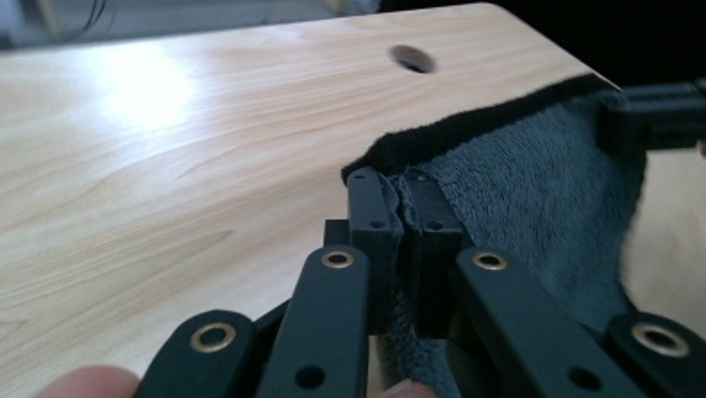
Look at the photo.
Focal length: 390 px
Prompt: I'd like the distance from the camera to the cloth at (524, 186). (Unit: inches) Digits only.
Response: 6.8

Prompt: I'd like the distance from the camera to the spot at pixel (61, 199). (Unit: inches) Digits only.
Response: 8.0

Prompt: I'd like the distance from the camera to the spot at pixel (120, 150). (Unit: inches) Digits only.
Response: 9.2

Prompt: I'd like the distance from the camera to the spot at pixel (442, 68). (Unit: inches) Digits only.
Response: 16.0

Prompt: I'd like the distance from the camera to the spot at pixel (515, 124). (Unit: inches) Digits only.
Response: 6.7

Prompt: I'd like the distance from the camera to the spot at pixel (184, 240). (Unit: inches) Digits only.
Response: 8.1

